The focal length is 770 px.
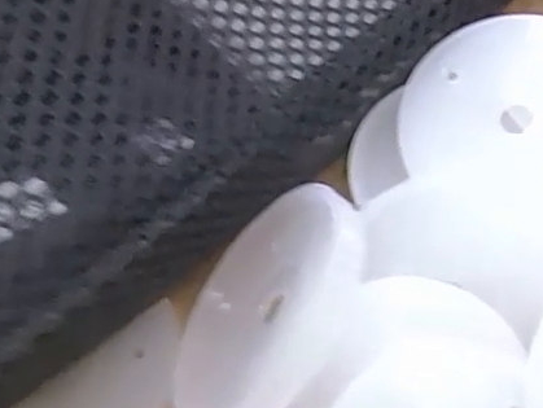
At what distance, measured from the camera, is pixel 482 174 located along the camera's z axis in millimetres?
157

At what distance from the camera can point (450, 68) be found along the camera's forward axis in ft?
0.558

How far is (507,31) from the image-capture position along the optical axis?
0.168 metres

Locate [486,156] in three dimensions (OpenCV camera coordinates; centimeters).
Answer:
(4.6, -1.0, 15.9)

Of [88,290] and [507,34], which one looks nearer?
[88,290]

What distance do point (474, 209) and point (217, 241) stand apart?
5.6 cm

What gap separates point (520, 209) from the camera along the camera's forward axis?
0.508 ft

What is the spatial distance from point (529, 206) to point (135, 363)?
0.090m

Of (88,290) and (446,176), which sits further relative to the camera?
(446,176)

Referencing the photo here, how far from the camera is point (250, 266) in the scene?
16.3 cm

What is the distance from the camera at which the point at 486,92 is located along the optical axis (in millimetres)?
166

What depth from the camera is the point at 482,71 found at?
16.8cm

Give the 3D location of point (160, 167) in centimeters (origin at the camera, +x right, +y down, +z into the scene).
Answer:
(-2.1, -0.7, 14.7)

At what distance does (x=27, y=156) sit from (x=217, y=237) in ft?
0.146

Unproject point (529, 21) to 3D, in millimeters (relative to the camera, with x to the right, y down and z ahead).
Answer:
(58, -41, 168)

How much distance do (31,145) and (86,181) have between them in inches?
0.44

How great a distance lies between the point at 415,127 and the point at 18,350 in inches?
3.56

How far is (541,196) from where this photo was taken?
0.510ft

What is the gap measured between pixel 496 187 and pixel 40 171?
8.9cm

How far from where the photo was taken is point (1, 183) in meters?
0.137
